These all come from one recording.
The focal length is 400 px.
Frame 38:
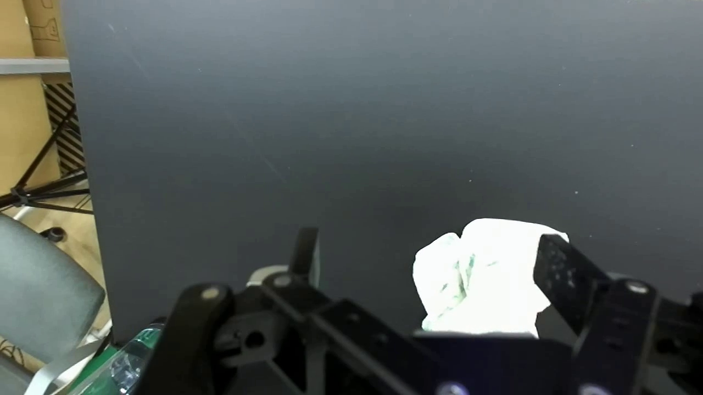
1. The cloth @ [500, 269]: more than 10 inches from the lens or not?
yes
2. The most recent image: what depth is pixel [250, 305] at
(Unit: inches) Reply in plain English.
The distance between the lens and pixel [250, 305] is 4.5 inches.
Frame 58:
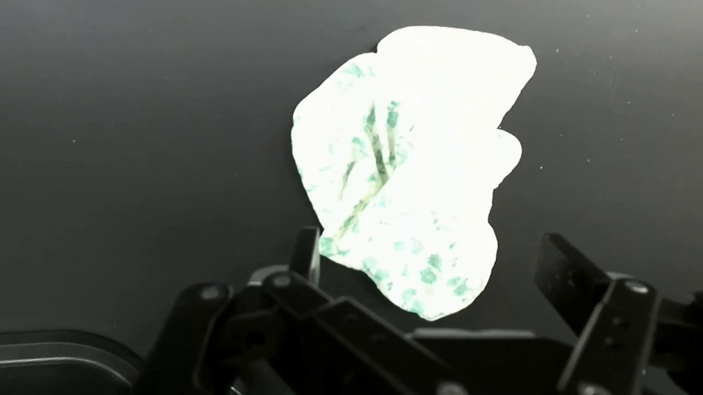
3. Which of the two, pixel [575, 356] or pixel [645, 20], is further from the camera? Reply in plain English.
Ranking pixel [575, 356] and pixel [645, 20] by depth, the farther comes out as pixel [645, 20].
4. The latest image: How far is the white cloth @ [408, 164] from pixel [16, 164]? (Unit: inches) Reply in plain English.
The segment joining the white cloth @ [408, 164] and pixel [16, 164] has a length of 10.2 inches.
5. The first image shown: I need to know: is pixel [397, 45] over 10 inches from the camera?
yes
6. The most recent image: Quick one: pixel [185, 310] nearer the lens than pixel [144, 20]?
yes
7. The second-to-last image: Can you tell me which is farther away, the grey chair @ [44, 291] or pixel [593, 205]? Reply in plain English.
Comparing how far the grey chair @ [44, 291] and pixel [593, 205] are from the camera, the farther is the grey chair @ [44, 291].
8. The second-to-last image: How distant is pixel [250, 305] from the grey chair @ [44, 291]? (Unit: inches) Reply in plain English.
The actual distance between the grey chair @ [44, 291] and pixel [250, 305] is close to 61.9 inches.
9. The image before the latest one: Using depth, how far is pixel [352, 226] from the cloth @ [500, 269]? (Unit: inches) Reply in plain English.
The estimated distance from the cloth @ [500, 269] to pixel [352, 226] is 7.8 inches.
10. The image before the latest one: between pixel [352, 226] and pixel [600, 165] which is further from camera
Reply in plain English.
Of pixel [352, 226] and pixel [600, 165], the one sitting further away is pixel [352, 226].
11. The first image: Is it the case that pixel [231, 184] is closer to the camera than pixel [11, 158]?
yes
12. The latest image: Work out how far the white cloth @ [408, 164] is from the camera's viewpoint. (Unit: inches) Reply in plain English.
The distance from the camera to the white cloth @ [408, 164] is 10.7 inches.
